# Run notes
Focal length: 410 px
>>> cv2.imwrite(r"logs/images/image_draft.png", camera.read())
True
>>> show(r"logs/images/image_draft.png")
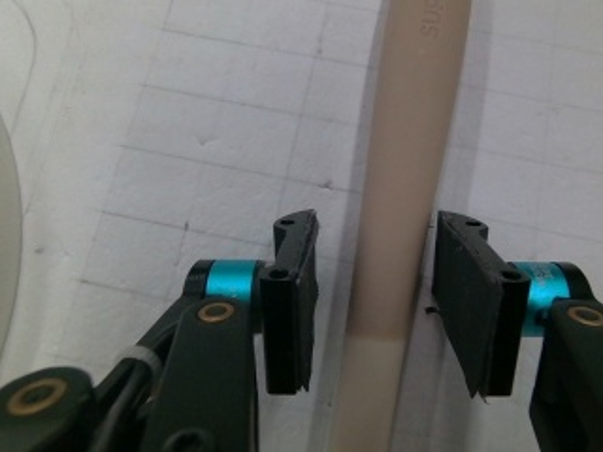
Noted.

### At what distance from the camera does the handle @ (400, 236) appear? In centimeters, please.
9.3

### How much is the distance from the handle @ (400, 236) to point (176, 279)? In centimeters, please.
6.0

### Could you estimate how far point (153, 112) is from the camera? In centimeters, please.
12.2

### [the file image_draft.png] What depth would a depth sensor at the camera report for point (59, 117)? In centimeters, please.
12.4

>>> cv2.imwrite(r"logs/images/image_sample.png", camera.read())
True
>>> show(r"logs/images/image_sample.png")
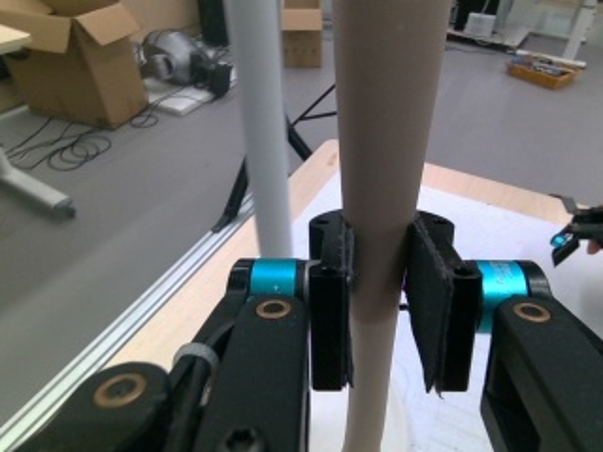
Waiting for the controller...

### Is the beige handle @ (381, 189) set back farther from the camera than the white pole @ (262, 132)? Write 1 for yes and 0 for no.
0

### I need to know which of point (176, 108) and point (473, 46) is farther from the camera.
point (473, 46)

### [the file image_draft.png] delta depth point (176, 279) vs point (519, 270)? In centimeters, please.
4.5

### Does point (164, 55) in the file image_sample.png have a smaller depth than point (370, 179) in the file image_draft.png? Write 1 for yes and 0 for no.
0

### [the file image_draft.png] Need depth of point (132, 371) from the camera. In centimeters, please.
6.3

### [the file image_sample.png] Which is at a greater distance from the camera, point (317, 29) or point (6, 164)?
point (317, 29)

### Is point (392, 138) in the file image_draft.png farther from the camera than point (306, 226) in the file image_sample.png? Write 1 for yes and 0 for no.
0

